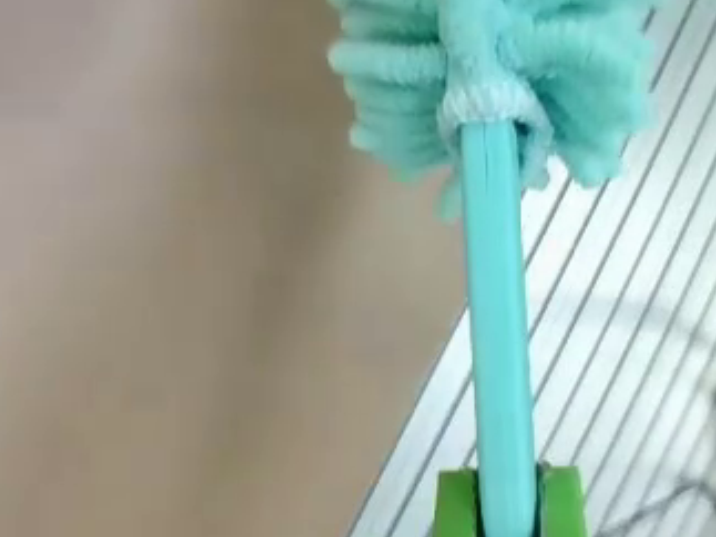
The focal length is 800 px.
camera to the surface at x=320, y=103 distance pls
Report lengths in mm.
Answer: The camera sees the surface at x=320, y=103 at a depth of 359 millimetres.
camera to the surface at x=136, y=518 distance pls
Report lengths in mm.
Answer: The camera sees the surface at x=136, y=518 at a depth of 353 millimetres.
camera to the surface at x=333, y=116 distance pls
Report lengths in mm.
Answer: The camera sees the surface at x=333, y=116 at a depth of 362 millimetres.
camera to the surface at x=710, y=269 distance pls
Report lengths in mm.
Answer: The camera sees the surface at x=710, y=269 at a depth of 628 millimetres.
camera to the surface at x=668, y=196 distance pls
Report lengths in mm.
Answer: The camera sees the surface at x=668, y=196 at a depth of 604 millimetres.
camera to the surface at x=462, y=96 distance pls
Report lengths in mm.
Answer: The camera sees the surface at x=462, y=96 at a depth of 128 millimetres.
